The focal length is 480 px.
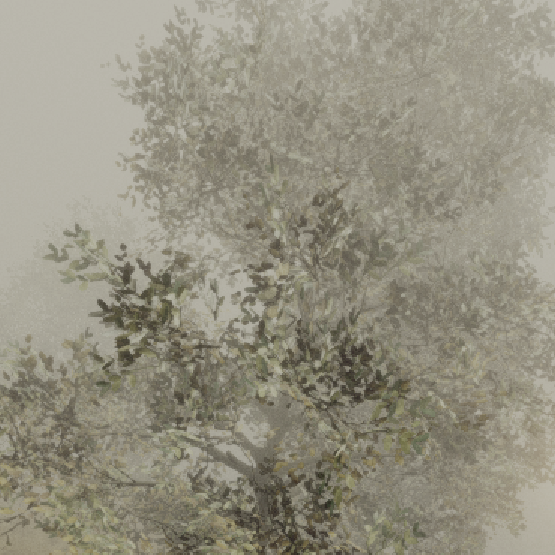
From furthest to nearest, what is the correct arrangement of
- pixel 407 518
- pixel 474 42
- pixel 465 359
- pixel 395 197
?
1. pixel 407 518
2. pixel 474 42
3. pixel 395 197
4. pixel 465 359

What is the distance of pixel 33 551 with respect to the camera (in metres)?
14.0

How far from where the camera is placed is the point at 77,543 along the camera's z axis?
8.48 metres

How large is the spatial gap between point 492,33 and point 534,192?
5455 millimetres

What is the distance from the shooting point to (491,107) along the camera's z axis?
9.45 m

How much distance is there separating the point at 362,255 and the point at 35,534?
1482 centimetres

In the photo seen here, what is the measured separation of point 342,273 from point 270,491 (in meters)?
3.64

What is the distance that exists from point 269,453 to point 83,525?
4556 mm

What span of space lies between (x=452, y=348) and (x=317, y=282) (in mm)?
3858

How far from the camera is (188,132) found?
22.5 feet

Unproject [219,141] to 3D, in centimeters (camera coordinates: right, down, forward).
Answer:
(-75, -183, 697)

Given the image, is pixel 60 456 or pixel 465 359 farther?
pixel 60 456

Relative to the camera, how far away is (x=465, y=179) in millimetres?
8331

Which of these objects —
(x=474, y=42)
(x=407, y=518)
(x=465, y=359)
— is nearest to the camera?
(x=465, y=359)

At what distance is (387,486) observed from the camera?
12087 mm

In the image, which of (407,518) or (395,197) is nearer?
(395,197)

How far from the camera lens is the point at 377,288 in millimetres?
8610

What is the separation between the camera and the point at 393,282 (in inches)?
294

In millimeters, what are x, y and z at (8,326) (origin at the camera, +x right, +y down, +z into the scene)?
(-14422, 2804, 27198)

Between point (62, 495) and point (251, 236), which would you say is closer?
point (62, 495)

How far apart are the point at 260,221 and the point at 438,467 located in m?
7.36

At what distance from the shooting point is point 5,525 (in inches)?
674

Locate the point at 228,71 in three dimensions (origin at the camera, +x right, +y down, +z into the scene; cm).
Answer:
(-61, -275, 695)
